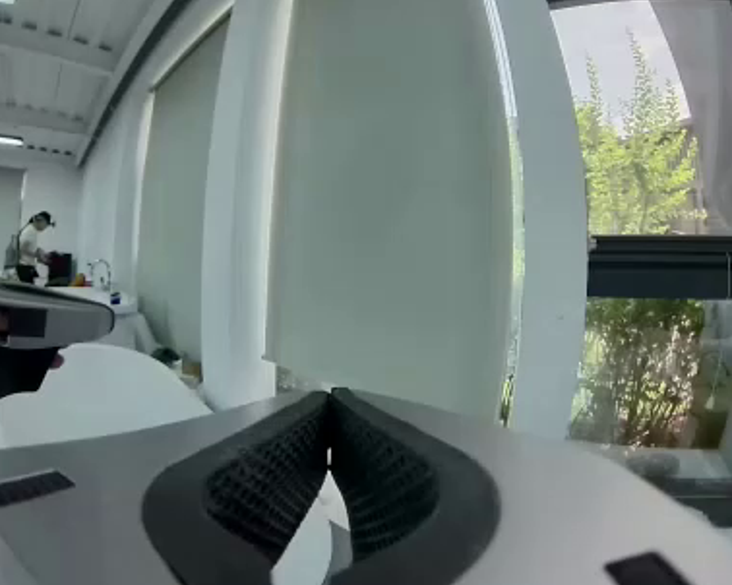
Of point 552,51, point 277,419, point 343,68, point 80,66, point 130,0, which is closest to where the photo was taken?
point 277,419

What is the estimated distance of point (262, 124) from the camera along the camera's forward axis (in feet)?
3.188

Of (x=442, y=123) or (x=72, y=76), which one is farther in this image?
(x=72, y=76)

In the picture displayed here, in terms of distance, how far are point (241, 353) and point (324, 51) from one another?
120.7 cm

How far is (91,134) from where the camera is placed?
3042 mm

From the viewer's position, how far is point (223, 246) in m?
0.967

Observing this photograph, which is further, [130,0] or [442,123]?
[130,0]

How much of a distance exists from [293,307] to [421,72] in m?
0.870

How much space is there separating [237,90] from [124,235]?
2.215 m

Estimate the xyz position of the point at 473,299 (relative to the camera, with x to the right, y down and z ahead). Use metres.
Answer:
(0.257, 0.020, 0.698)

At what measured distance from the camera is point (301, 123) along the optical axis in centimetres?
95.6

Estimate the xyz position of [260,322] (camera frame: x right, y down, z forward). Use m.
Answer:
(-0.405, 0.125, 1.096)

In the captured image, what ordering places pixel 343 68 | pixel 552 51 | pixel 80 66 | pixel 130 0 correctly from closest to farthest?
pixel 552 51
pixel 343 68
pixel 130 0
pixel 80 66

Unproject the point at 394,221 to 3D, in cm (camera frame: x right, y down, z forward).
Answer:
(8.0, -19.3, 79.4)

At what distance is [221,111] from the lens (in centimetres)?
95.6

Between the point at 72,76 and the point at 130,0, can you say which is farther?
the point at 72,76

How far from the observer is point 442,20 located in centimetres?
63.5

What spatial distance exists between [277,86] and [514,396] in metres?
1.309

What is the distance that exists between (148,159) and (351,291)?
7.899ft

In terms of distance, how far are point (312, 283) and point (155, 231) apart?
168.6 cm

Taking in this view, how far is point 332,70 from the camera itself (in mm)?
860

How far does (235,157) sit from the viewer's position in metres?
0.911

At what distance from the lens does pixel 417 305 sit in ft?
2.550
